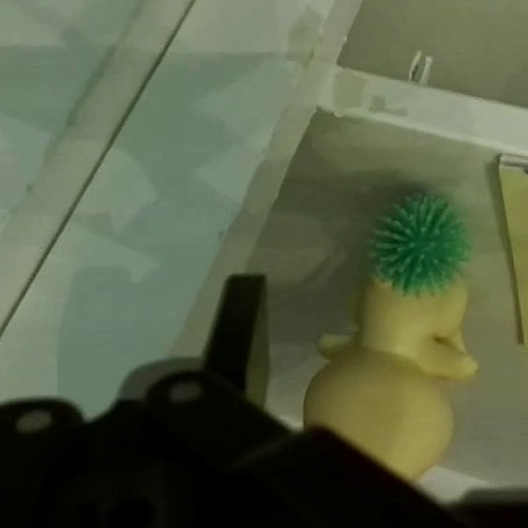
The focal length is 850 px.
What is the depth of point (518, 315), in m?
0.377
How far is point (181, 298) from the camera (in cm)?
22.0
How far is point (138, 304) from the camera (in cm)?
21.9
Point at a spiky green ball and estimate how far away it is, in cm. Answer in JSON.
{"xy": [419, 240], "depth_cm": 30.9}
